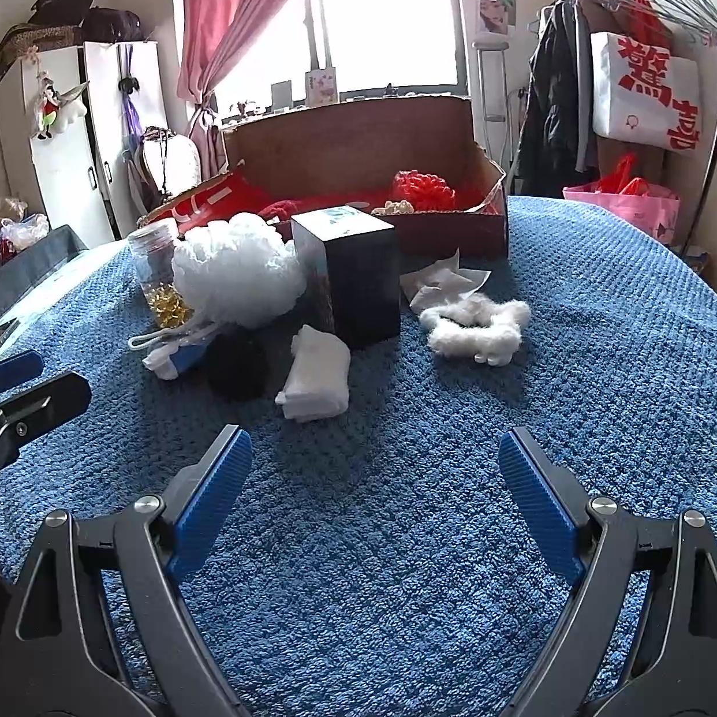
direction to move the black fuzzy ball at (238, 365) to reach the dark box at (355, 278), left or right: right
The dark box at (355, 278) is offset from the folded white cloth at (315, 376), in the camera's directions, by 16 mm right, 47 mm up and 23 mm forward.
